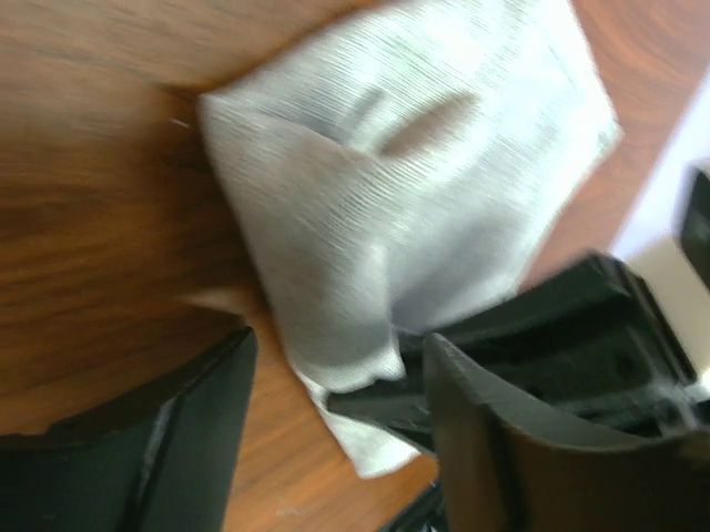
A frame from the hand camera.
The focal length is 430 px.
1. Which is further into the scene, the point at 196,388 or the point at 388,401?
The point at 388,401.
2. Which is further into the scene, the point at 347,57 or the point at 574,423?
The point at 347,57.
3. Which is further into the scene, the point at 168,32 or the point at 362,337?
The point at 362,337.
